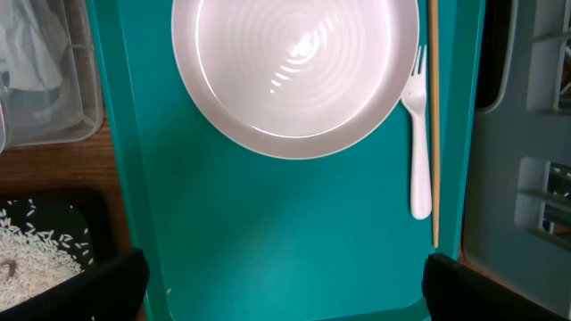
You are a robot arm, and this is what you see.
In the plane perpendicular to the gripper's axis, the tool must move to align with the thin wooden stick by 0.132 m right and 0.015 m up.
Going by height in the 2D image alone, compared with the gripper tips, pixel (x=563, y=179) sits higher.
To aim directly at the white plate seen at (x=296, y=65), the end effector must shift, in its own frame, up.
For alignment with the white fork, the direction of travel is right.
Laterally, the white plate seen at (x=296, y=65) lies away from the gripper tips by 0.009 m right.
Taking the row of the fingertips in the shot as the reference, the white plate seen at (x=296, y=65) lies above it.
